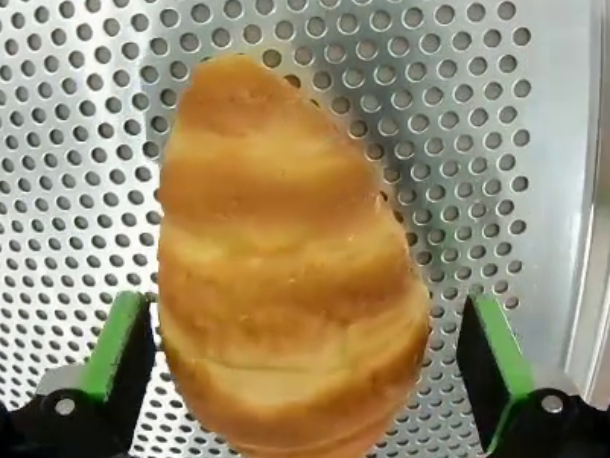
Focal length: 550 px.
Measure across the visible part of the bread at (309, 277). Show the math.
Actual span ≈ 6.2 cm
Edge pixels: (158, 277), (420, 277)
Span in the image = 420 − 158 = 262 px
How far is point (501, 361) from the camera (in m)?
0.102
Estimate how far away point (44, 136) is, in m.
0.149
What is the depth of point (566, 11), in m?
0.130
